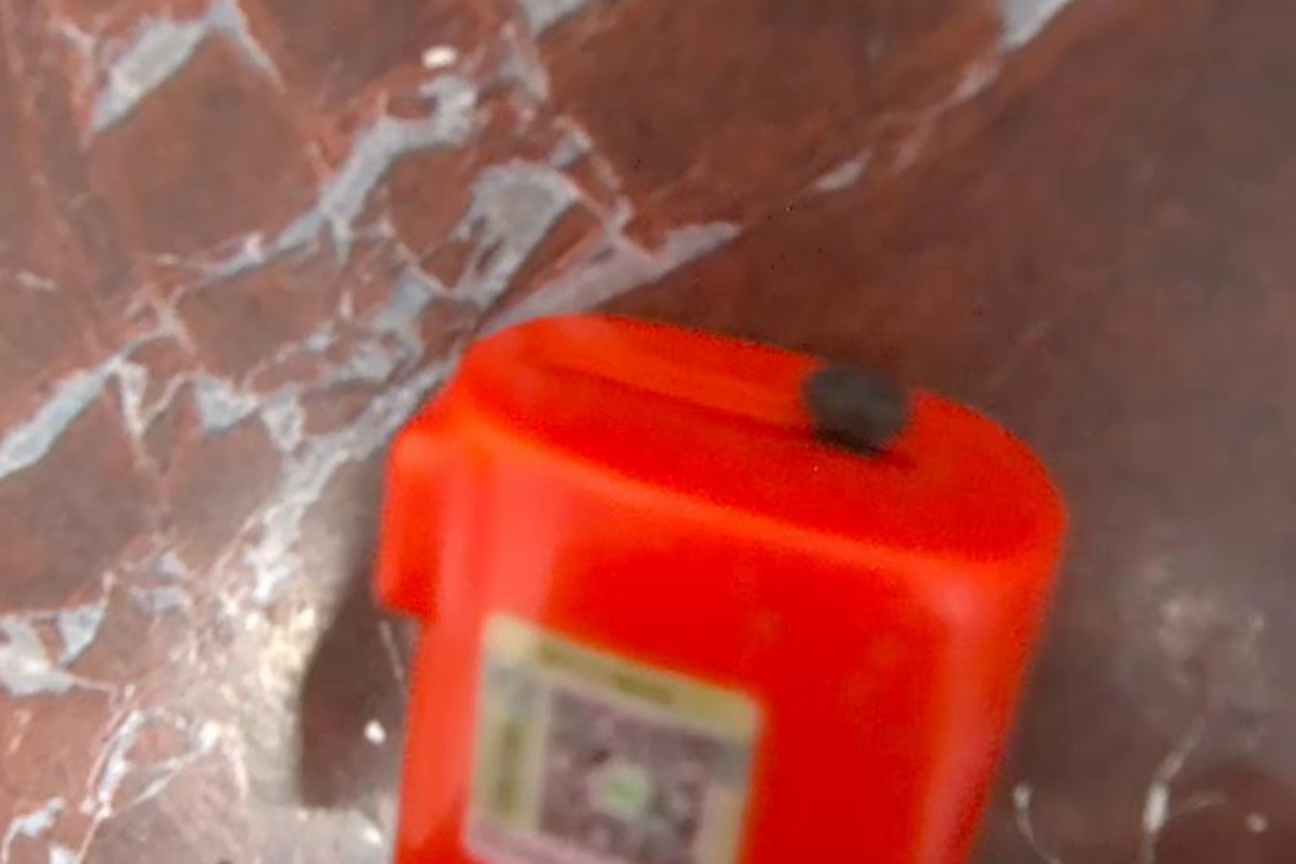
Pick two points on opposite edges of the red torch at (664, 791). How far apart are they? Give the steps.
Physical size ≈ 3.3 cm
Edges: (402, 784), (986, 800)
Size in the image = √((986 − 402)² + (800 − 784)²) = 584 px
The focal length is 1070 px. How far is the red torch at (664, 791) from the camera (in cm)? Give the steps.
Depth = focal length × physical size / size in the image = 1070 × 3.3 / 584 = 6.0 cm
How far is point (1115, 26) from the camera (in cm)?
6.8
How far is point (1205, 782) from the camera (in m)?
0.084
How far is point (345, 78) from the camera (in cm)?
8.0
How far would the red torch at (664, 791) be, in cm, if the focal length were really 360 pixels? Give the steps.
Depth = focal length × physical size / size in the image = 360 × 3.3 / 584 = 2.0 cm
